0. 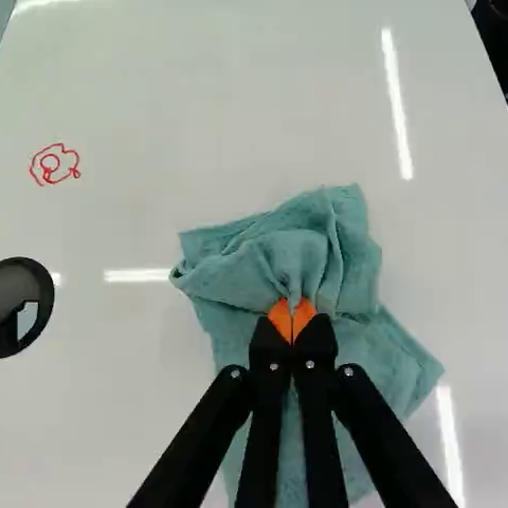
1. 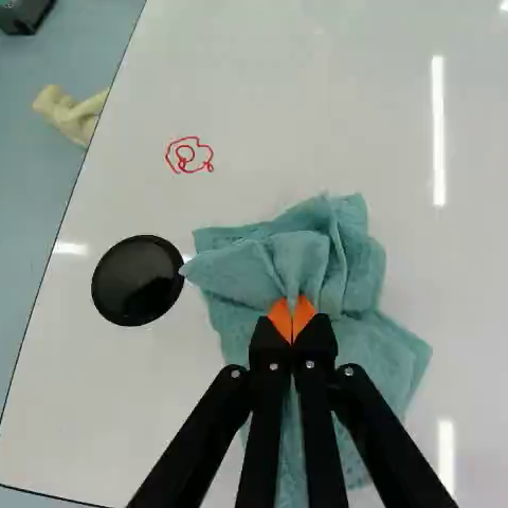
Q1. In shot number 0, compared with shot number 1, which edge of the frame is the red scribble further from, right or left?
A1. Right

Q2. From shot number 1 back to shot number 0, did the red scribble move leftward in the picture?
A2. Yes

